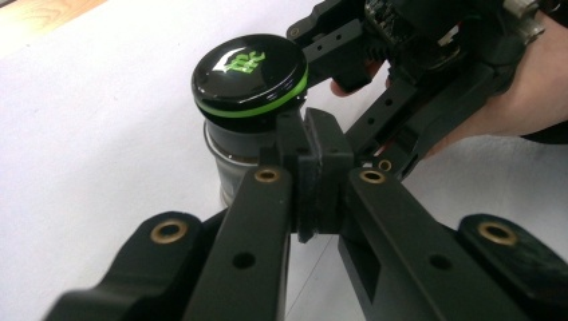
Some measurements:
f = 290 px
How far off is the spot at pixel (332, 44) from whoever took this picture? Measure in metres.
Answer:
Roughly 0.135 m.
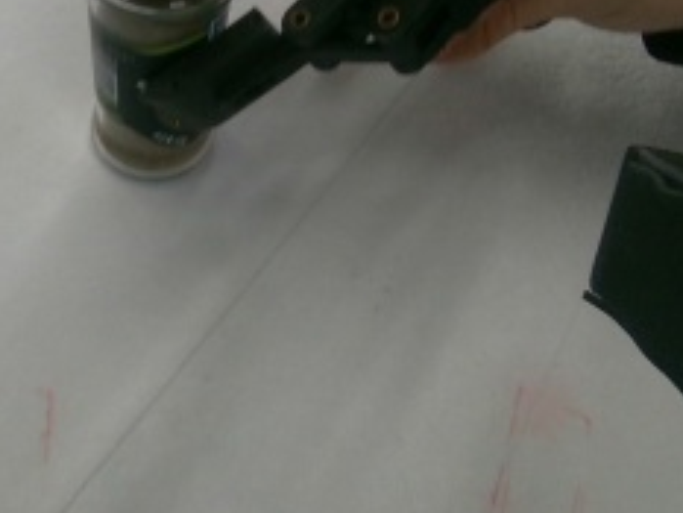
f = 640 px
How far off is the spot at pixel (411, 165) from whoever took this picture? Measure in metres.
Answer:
Roughly 0.237 m.
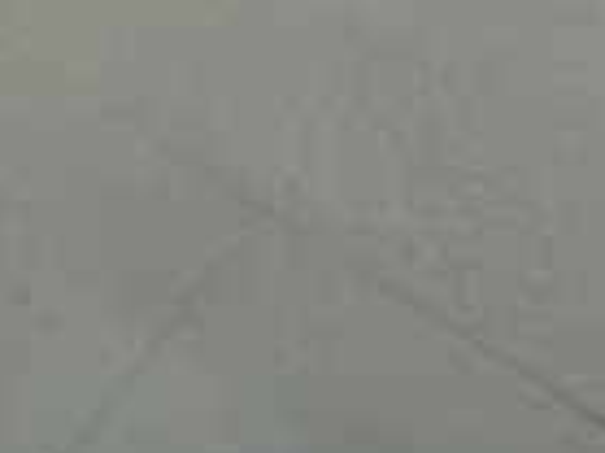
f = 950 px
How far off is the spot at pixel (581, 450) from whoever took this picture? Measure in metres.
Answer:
Roughly 0.177 m.
